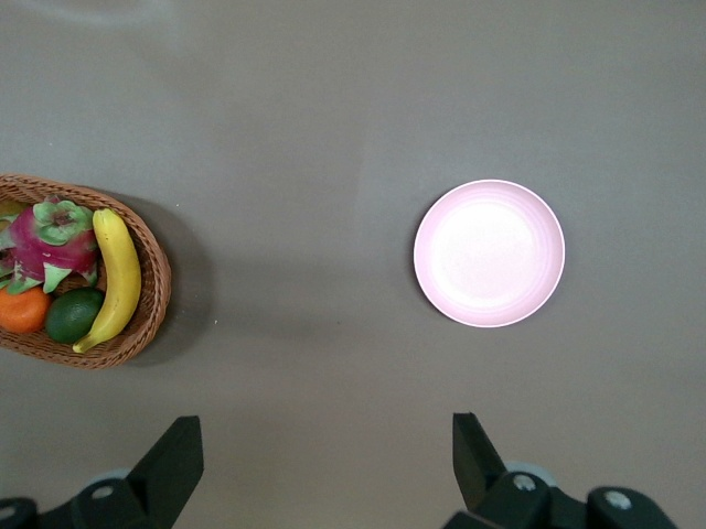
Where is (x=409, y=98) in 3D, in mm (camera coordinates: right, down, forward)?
(73, -228, 577)

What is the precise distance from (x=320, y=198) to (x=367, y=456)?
385 mm

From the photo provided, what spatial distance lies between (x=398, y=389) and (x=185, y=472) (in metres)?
0.508

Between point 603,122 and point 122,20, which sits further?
point 122,20

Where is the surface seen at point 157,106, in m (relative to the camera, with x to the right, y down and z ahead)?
(-0.285, -0.230, 0.609)

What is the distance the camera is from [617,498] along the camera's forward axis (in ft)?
0.309

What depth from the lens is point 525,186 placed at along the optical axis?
0.575 metres

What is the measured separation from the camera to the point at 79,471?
26.60 inches

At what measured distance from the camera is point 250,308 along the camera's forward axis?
0.625m

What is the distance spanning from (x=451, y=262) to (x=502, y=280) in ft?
0.239

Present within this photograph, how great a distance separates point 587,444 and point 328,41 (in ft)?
2.201

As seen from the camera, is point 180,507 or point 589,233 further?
point 589,233

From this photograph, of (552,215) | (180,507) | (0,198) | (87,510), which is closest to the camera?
(87,510)

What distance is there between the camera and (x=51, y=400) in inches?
26.30

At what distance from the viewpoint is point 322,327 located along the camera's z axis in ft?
2.028

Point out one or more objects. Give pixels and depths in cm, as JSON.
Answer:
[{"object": "pink plate", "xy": [488, 255], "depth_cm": 57.9}]

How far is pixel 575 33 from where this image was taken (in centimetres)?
55.2

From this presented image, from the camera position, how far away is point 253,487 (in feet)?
2.140
